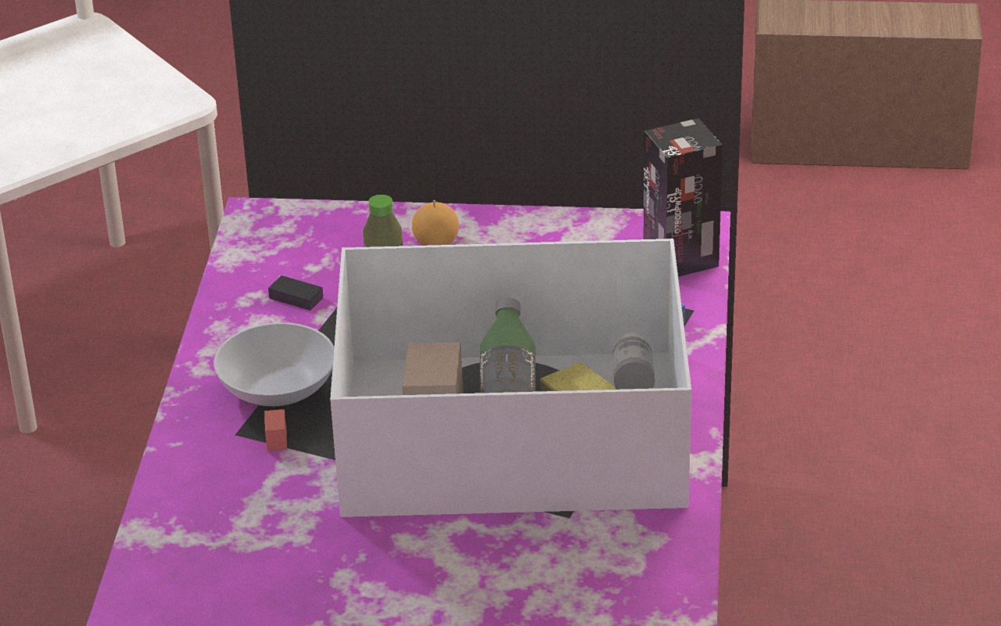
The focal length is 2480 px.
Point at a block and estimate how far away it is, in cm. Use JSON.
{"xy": [275, 430], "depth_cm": 293.0}
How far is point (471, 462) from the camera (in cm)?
280.2
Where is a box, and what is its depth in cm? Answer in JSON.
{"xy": [684, 192], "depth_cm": 314.7}
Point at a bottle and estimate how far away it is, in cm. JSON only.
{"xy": [633, 363], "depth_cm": 289.3}
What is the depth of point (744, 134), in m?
4.673
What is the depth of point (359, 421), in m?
2.766
